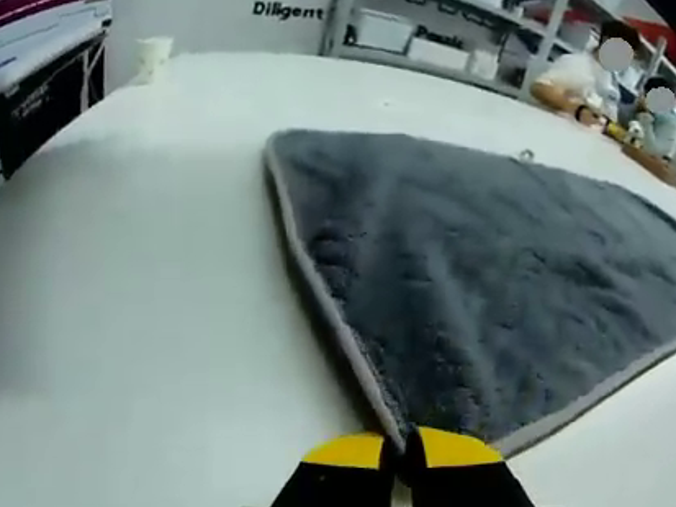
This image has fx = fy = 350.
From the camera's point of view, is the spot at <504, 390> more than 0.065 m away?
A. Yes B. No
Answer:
A.
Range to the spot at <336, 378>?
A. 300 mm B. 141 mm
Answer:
B.
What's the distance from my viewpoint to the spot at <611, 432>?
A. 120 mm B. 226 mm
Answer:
A.
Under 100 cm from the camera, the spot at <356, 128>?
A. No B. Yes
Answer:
B.
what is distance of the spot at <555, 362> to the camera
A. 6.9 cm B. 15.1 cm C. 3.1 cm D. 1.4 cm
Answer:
B.
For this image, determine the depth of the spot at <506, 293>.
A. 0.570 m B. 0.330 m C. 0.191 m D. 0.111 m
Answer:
C.
